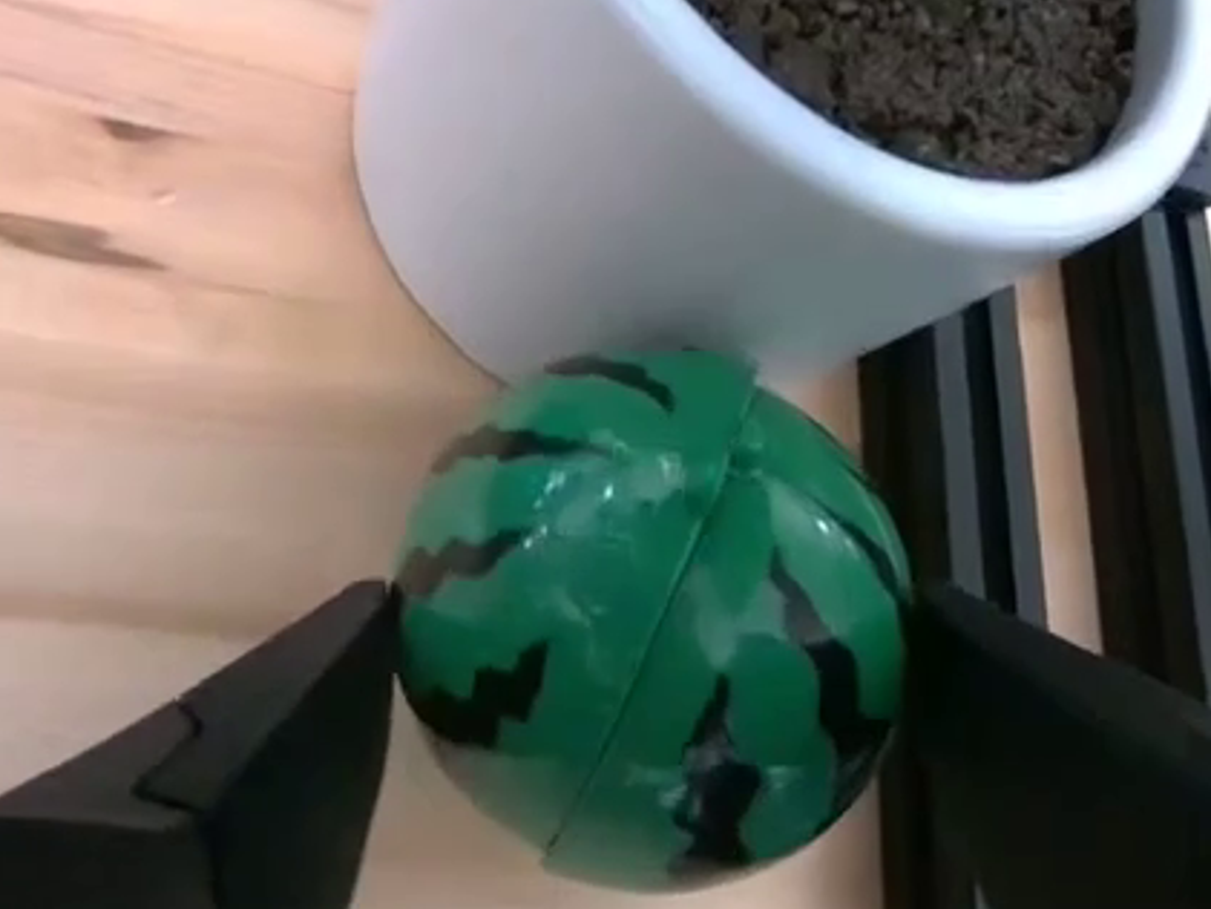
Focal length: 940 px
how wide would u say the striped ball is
0.057 meters
